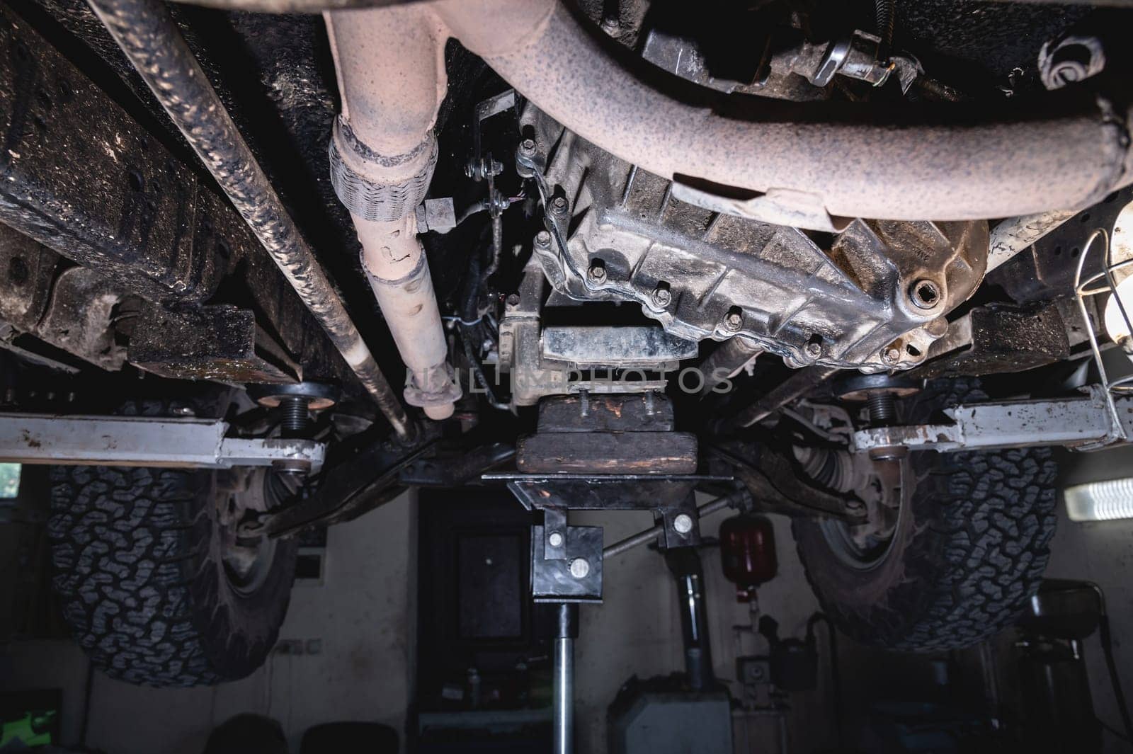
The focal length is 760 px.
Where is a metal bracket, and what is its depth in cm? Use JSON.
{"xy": [617, 496], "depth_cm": 123.8}
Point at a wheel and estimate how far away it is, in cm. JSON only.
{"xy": [937, 541], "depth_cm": 131.2}
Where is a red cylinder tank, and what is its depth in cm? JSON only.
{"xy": [748, 553], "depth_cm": 246.1}
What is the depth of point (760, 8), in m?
0.738
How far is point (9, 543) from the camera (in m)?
2.221
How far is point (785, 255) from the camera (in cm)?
82.5
